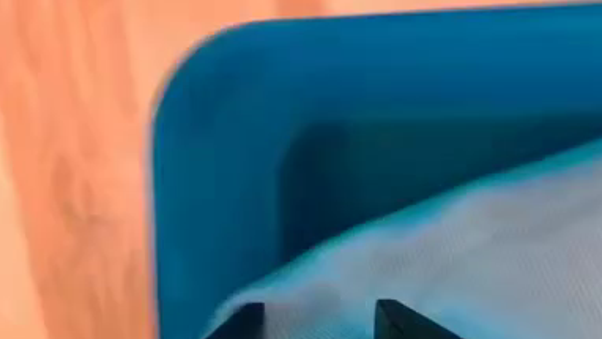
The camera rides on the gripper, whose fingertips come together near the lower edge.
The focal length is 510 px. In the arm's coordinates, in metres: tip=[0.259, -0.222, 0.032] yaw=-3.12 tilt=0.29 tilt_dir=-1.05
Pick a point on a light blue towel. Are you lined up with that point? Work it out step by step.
Light blue towel: pixel (550, 294)
Going straight down, the gripper lands at: (324, 290)
Error right in the image ≈ 0.059 m
Error up in the image ≈ 0.002 m
Image right, in the arm's axes = (cos(yaw), sin(yaw)) = (cos(-3.12), sin(-3.12)) = (-1.000, -0.022)
Image up, in the arm's axes = (-sin(yaw), cos(yaw)) = (0.022, -1.000)
Move = error right × image right + error up × image up = 0.059 × (-1.000, -0.022) + 0.002 × (0.022, -1.000) = (-0.059, -0.003) m
Goal = tip + move = (0.259, -0.222) + (-0.059, -0.003) = (0.200, -0.225) m
Length of the move = √((-0.059)² + (-0.003)²) = 0.059 m
Lined up (within 0.02 m)? 0.059 ≥ 0.02, so no
